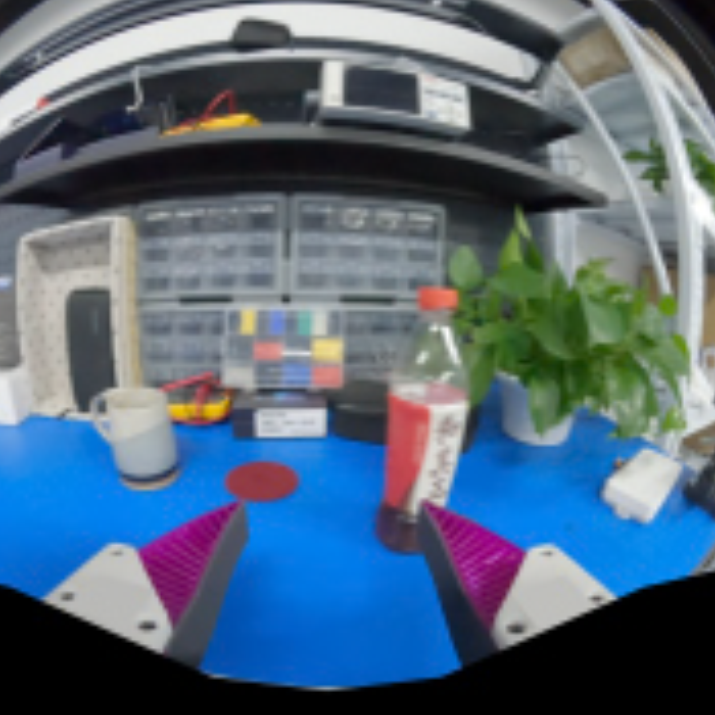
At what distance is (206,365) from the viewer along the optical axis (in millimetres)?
605

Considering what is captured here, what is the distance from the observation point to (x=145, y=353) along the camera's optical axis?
57.6 cm

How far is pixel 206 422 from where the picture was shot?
0.53 m

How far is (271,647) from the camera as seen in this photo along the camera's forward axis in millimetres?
179

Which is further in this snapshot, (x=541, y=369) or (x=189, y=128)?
(x=189, y=128)

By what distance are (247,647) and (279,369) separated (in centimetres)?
43.0

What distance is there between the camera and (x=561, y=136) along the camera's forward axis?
2.128 feet

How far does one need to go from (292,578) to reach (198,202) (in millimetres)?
581

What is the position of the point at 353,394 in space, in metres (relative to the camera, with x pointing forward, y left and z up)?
(0.549, 0.006, -0.056)

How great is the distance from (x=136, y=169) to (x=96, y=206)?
30.0 centimetres

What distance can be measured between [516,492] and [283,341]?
41.0 cm

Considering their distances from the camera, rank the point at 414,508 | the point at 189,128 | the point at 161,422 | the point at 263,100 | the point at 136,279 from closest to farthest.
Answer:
the point at 414,508 < the point at 161,422 < the point at 189,128 < the point at 136,279 < the point at 263,100

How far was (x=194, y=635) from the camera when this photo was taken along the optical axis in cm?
6.4

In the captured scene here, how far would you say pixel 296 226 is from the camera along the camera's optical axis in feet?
1.87

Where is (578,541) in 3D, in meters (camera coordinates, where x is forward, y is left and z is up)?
(0.284, -0.240, -0.191)

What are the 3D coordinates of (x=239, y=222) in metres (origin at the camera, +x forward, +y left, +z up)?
(0.558, 0.199, 0.233)

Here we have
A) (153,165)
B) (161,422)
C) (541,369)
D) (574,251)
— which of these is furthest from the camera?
(574,251)

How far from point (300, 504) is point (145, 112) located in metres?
0.76

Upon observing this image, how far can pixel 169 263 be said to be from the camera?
1.808 ft

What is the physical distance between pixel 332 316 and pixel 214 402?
23.7 cm

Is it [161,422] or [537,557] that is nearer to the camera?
[537,557]

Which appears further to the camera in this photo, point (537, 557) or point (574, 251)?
point (574, 251)

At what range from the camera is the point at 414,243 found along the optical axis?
62.3 cm
